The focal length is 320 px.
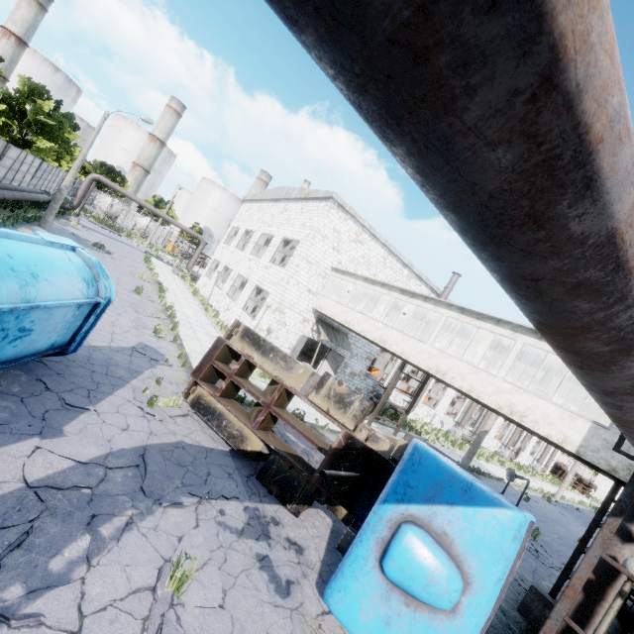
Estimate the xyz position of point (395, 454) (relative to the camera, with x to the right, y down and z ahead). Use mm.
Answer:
(1659, 2891, 6680)

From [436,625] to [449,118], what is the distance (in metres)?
5.90

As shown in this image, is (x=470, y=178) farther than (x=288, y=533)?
No

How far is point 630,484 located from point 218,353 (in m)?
8.88

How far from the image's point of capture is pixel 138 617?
3.84 meters

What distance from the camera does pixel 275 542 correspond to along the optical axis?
244 inches

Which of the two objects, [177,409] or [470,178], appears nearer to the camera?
[470,178]

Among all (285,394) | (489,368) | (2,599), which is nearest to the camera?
(2,599)

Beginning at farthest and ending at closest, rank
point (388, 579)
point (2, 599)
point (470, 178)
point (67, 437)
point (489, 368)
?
1. point (489, 368)
2. point (67, 437)
3. point (388, 579)
4. point (2, 599)
5. point (470, 178)

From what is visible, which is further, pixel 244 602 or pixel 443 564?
pixel 244 602

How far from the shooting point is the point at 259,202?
102 feet

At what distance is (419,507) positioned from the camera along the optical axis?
15.5 feet

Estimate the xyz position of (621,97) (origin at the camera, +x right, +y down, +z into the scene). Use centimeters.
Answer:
(80, -58, 83)

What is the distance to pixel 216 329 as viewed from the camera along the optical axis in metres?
20.9

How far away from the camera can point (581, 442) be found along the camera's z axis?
8852 mm

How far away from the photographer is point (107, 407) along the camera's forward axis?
727 centimetres

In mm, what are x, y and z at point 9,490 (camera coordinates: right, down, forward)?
(-4260, 2408, 4391)

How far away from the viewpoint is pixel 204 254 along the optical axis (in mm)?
72500

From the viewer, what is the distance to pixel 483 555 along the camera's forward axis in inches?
171

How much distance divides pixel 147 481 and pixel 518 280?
671cm

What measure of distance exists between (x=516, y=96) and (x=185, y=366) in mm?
12651

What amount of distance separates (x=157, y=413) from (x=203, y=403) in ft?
4.01

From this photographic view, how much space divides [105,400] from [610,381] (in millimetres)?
8899
